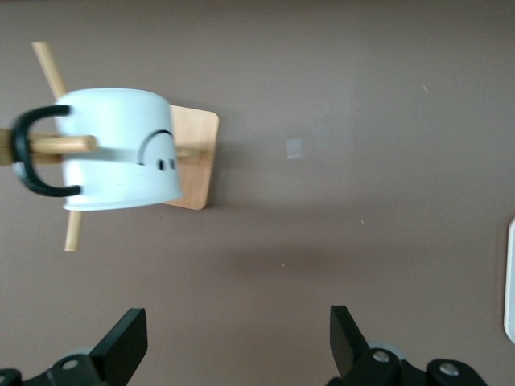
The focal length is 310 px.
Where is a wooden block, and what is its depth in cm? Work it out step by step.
Position in the image: (195, 126)
Edge pixels: (188, 207), (195, 109)
Size in pixels = √((195 - 188)² + (207 - 109)²) = 98 px
Actual size ≈ 15.9 cm
Depth = focal length · actual size / size in pixels = 310 · 15.9 / 98 = 50.3 cm
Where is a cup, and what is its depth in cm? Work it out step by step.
Position in the image: (131, 172)
Edge pixels: (85, 89), (101, 210)
Size in pixels = √((101 - 85)² + (210 - 89)²) = 122 px
Actual size ≈ 8.9 cm
Depth = focal length · actual size / size in pixels = 310 · 8.9 / 122 = 22.6 cm
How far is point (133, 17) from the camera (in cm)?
49.7
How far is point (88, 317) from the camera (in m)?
0.566
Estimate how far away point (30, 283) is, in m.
0.570
